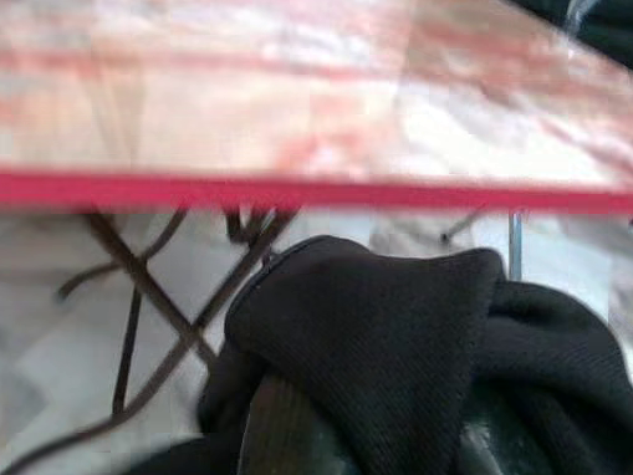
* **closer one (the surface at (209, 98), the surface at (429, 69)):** surface at (209, 98)
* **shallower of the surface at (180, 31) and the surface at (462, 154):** surface at (462, 154)
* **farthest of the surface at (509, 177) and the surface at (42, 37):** surface at (42, 37)
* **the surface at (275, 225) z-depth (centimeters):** 56.8
